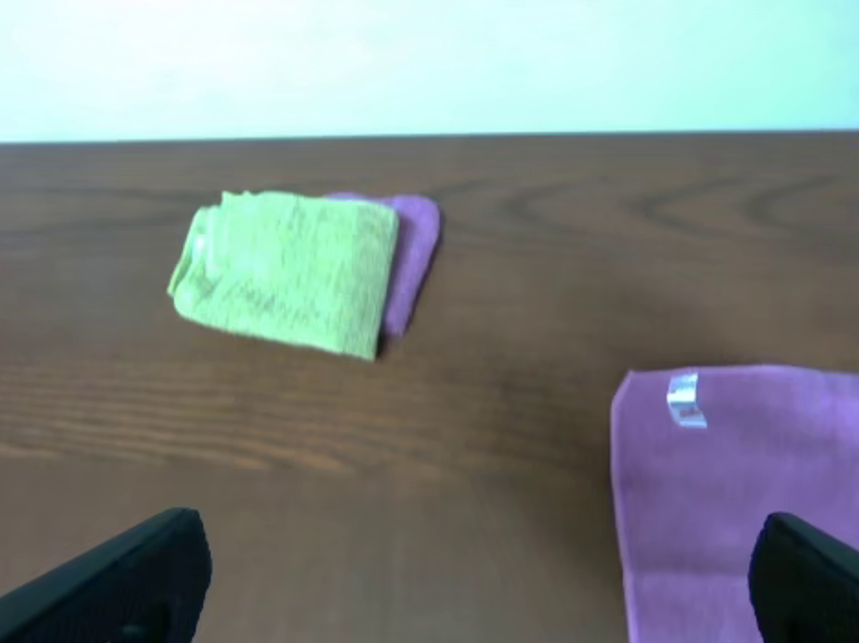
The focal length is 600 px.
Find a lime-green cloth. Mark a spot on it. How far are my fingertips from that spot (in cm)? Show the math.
Where the fingertips would meet: pixel (468, 541), depth: about 9.5 cm
Lime-green cloth: pixel (282, 268), depth: about 42.4 cm
Forward = object depth - fingertip depth = 42.4 - 9.5 = 32.9 cm
Right of the fingertips: about -13.5 cm
Down from the fingertips: about -7.9 cm
Straight-line distance = sqrt(forward^2 + right^2 + down^2) = sqrt(32.9^2 + (-13.5)^2 + (-7.9)^2) = 36.4 cm
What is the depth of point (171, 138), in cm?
64.0
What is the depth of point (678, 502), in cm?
36.2
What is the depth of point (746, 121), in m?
0.566
